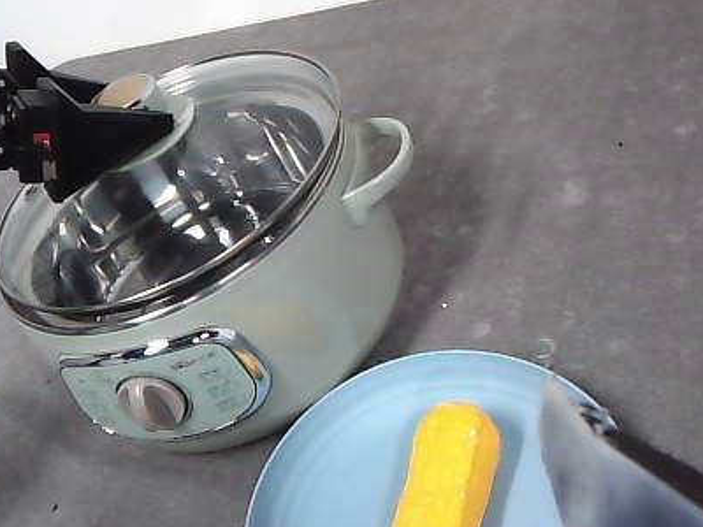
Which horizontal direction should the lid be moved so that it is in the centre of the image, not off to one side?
right

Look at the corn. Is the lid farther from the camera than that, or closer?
farther

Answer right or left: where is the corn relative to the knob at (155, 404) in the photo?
right

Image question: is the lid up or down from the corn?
up

